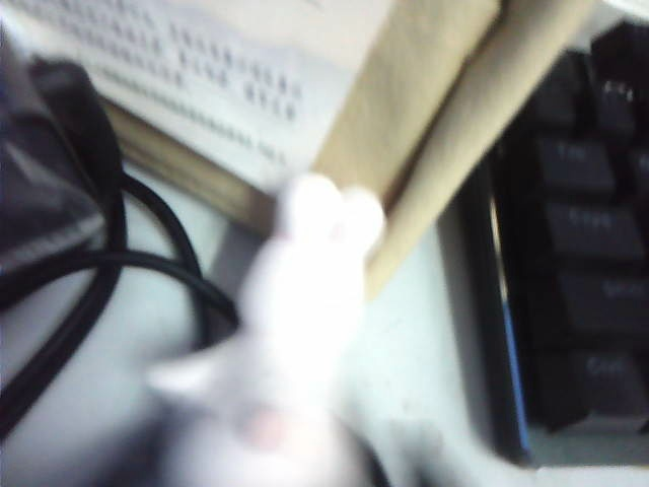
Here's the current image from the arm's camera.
Is the pale pink-white rabbit located at [315, 305] located more distant from the camera compared to the spot at pixel [571, 269]? Yes or no?
no
I'd like to know the distance between the pale pink-white rabbit located at [315, 305] and the brown box located at [436, 133].
3.6 centimeters
Does the brown box located at [436, 133] sit beyond the 5 centimeters mark from the camera? Yes or no?
yes
the camera and the spot at pixel [488, 441] more than 7 centimeters apart? Yes or no?
yes
distance camera the spot at pixel [271, 55]
7.7 centimeters
depth from camera for the spot at pixel [341, 353]
11.3 centimeters
What's the range from the camera to the spot at pixel [587, 259]?
10.1 centimeters
distance the spot at pixel [341, 353] and the spot at pixel [571, 269]
5.5 centimeters
